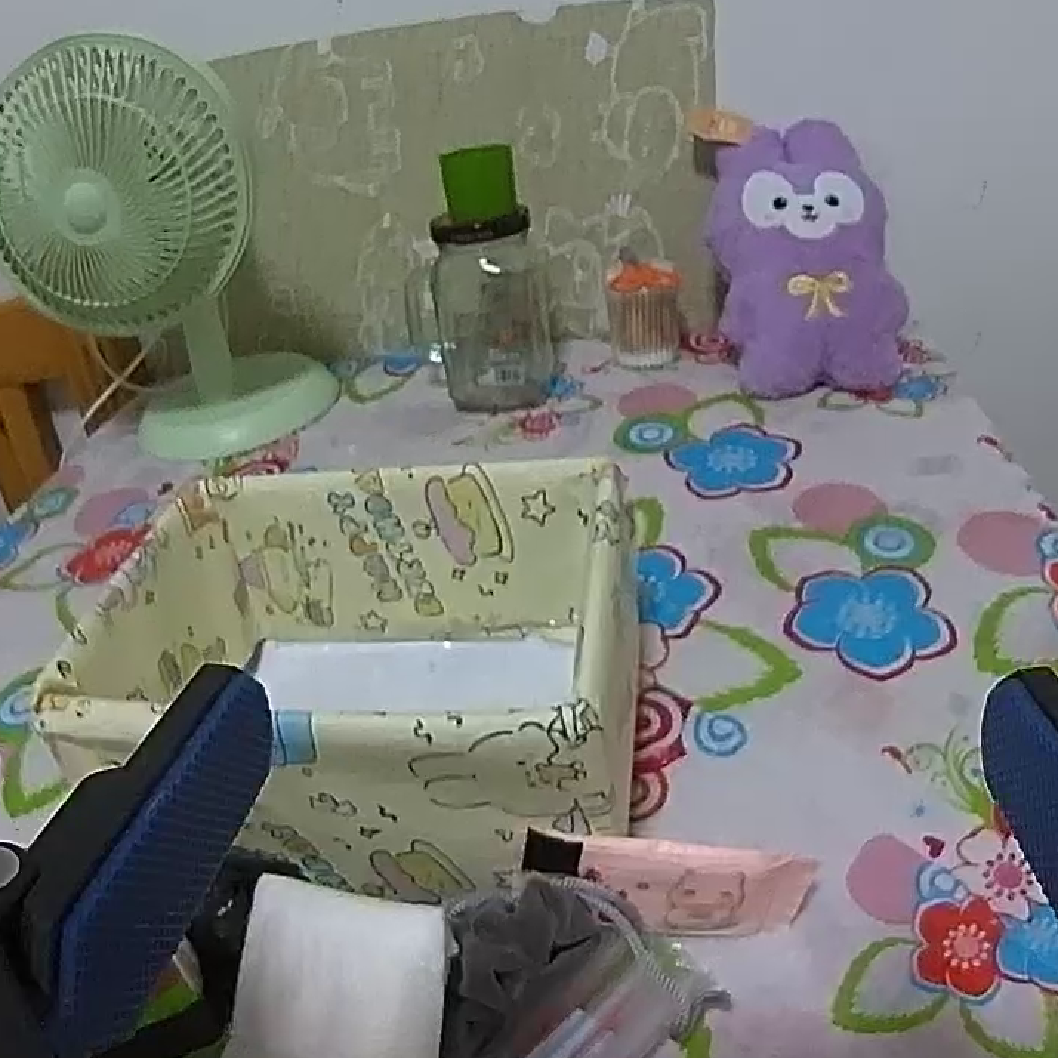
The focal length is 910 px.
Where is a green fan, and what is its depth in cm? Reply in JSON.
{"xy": [110, 159], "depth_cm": 50.1}
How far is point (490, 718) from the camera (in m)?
0.240
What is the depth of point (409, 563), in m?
0.390
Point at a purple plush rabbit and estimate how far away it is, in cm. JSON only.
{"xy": [817, 307], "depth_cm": 62.4}
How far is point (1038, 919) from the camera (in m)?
0.253
